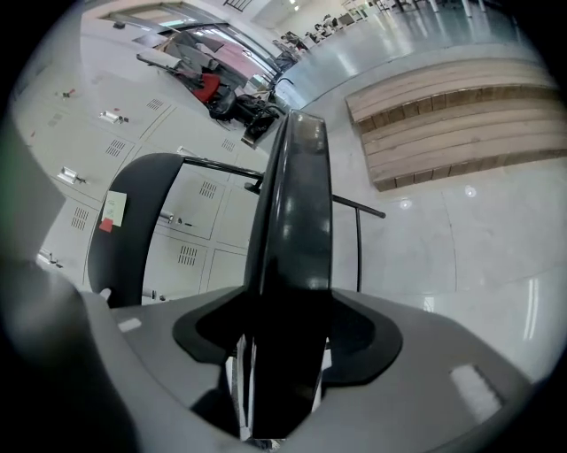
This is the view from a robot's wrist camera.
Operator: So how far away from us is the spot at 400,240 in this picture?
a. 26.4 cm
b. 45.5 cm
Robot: b.
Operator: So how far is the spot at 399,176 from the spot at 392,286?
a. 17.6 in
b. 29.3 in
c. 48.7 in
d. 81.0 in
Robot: a.
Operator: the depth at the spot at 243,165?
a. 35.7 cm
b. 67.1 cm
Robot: b.
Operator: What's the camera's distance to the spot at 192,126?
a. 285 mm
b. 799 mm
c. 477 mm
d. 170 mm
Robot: c.
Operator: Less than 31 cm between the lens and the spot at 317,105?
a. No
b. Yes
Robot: a.
